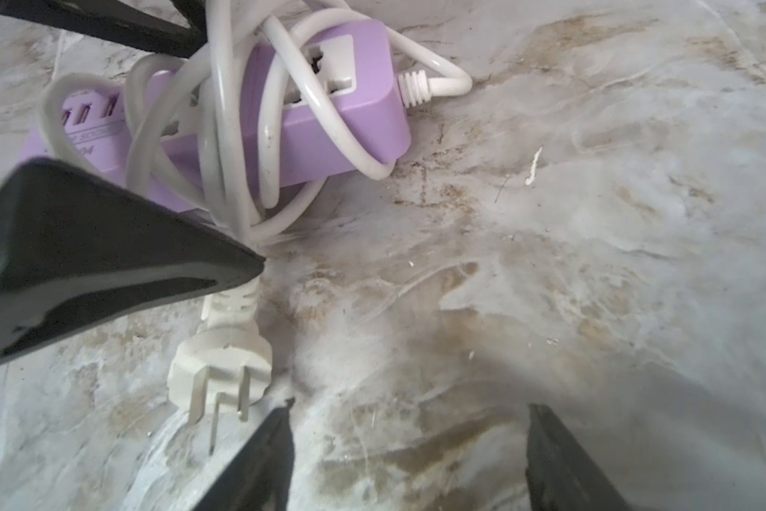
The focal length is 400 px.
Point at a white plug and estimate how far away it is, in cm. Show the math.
Location: (220, 367)
Endpoints: (188, 339), (269, 384)
Apparent span = sqrt((269 - 188)**2 + (384 - 339)**2) = 93 px
Actual span ~ 3.1 cm
Distance from the camera = focal length * actual span / apparent span = 400 * 3.1 / 93 = 13.3 cm
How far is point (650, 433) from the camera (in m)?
0.123
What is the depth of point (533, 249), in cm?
15.6
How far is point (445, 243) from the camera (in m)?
0.166
